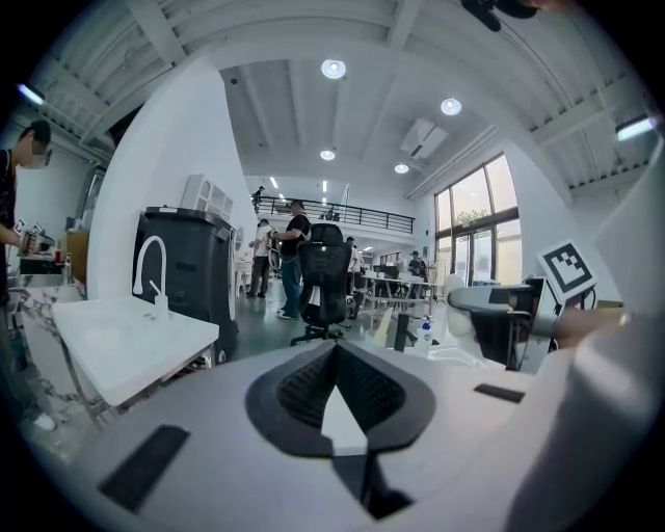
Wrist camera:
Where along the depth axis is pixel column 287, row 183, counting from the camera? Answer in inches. 233.5 inches
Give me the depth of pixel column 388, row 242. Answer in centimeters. 609.8 centimeters
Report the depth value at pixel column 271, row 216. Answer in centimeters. 558.9 centimeters
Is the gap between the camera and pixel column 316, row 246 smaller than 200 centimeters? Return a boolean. True
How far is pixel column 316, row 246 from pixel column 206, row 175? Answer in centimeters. 223.9 centimeters
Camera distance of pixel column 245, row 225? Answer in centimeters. 339.0 centimeters
